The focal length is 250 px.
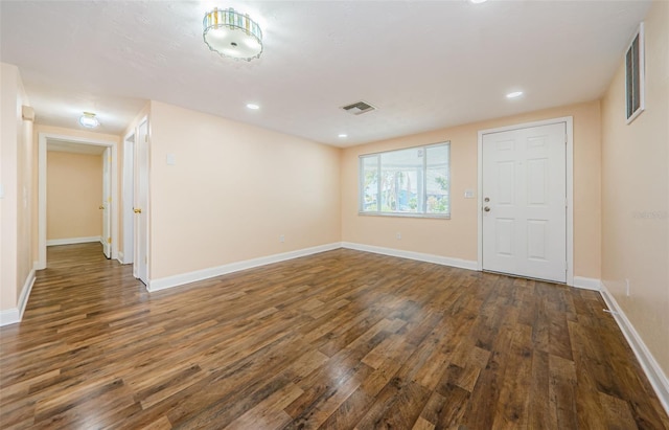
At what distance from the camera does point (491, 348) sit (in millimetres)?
1879

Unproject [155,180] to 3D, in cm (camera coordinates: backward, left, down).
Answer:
(-313, 221, -42)

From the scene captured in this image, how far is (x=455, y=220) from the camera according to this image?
4.22 meters

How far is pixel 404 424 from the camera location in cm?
124

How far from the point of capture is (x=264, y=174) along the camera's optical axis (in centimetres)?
439

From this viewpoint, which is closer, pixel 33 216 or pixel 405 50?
pixel 405 50

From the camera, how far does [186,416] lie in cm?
128

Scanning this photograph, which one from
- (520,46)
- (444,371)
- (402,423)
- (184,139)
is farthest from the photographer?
(184,139)

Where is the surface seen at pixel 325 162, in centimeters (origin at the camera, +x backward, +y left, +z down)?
(-556, 19, -114)

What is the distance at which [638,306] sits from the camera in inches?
73.5

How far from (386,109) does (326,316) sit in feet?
8.75

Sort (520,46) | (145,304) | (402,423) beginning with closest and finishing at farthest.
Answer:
(402,423)
(520,46)
(145,304)

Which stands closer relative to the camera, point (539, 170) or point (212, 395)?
point (212, 395)

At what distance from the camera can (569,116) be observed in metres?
3.25

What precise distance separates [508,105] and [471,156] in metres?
0.92

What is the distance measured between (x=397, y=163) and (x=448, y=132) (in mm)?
1099

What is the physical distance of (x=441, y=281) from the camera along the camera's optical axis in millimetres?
3414

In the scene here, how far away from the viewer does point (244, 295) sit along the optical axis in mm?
2947

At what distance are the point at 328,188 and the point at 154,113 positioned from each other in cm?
336

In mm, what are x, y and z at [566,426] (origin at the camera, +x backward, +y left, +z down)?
(-1228, -1118, 1020)

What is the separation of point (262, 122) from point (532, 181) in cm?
401

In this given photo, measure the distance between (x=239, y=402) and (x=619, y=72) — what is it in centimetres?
401

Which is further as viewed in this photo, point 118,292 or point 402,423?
point 118,292
